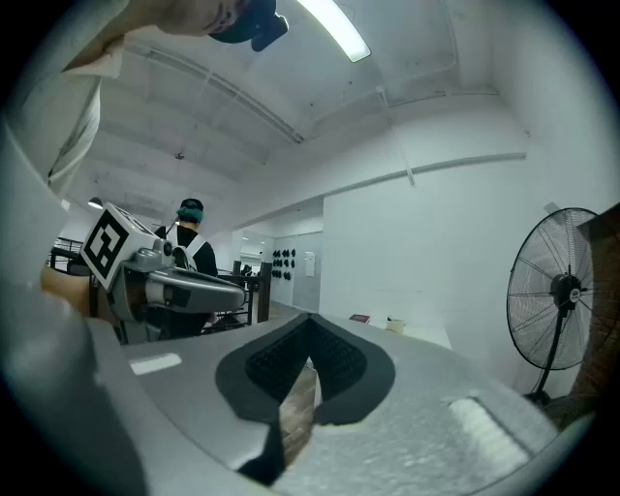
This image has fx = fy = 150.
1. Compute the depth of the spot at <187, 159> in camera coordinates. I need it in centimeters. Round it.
256 centimeters
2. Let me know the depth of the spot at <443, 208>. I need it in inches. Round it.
35 inches
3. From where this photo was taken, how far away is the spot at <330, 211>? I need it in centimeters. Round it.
160 centimeters
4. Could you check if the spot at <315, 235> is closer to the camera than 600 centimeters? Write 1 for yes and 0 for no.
1
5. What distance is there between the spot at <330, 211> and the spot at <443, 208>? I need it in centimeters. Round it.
108 centimeters
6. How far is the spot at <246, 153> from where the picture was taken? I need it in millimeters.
2542 millimeters
